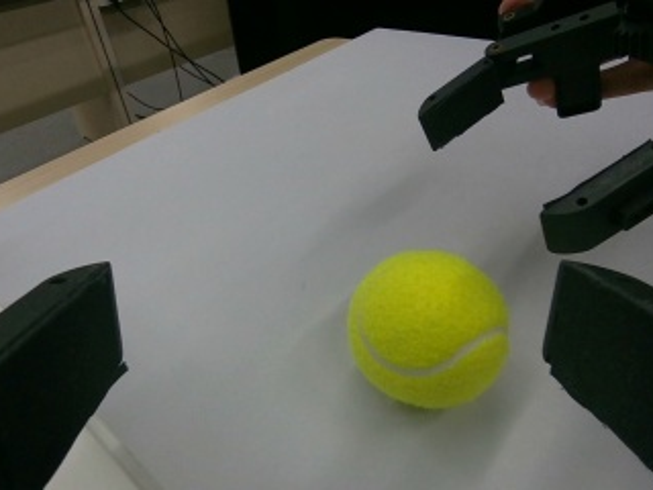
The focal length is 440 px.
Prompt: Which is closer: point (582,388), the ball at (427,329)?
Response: Point (582,388)

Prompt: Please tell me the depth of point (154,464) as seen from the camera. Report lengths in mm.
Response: 191 millimeters

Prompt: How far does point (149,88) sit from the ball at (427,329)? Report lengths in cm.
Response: 182.0 centimeters

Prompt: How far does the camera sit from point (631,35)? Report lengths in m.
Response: 0.182 meters

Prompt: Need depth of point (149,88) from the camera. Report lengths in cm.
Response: 170.1 centimeters

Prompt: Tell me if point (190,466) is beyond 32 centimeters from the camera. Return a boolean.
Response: False

